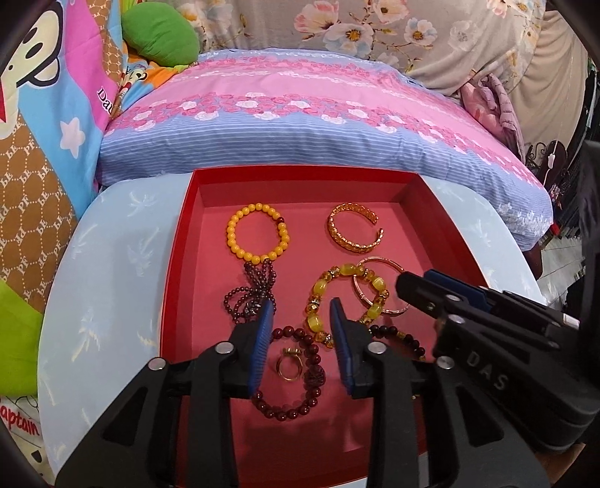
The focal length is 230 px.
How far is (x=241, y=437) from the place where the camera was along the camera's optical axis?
10.8 cm

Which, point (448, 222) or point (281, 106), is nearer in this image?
point (448, 222)

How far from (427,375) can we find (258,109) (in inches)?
14.65

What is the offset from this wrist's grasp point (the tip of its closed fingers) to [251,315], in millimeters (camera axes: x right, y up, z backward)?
(-35, -17, -29)

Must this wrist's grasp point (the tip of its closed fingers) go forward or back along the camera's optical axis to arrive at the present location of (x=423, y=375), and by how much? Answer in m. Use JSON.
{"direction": "back", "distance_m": 0.068}

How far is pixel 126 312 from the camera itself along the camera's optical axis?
0.147 meters

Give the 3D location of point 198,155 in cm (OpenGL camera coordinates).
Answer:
(-14.1, 12.3, -28.4)

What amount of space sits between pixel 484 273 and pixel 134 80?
0.742 meters

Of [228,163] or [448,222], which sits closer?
[448,222]

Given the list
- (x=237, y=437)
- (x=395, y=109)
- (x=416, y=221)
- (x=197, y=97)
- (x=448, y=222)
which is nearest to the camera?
(x=237, y=437)

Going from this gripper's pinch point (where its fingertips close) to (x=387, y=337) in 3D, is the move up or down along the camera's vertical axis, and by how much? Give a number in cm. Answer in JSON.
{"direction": "down", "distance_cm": 3.9}

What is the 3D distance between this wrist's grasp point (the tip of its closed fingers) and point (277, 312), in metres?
0.045

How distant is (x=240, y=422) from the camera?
11.5cm

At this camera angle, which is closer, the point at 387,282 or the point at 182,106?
the point at 387,282

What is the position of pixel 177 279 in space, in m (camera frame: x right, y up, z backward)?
(-0.081, -0.023, -0.136)

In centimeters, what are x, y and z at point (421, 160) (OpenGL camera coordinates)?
(20.2, 13.9, -33.0)

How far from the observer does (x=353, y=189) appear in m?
0.235

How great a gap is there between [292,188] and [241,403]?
192mm

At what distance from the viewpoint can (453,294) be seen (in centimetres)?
10.2

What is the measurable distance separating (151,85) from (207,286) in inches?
21.09

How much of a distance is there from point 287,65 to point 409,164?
21.01 inches

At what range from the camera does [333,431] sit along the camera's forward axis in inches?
4.61

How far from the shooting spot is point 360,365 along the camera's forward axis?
71mm

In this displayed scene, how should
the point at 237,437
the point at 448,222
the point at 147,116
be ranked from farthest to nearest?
the point at 147,116 > the point at 448,222 > the point at 237,437

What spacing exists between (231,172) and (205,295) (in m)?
0.110

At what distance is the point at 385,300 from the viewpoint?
0.180m

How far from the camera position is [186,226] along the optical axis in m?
0.163
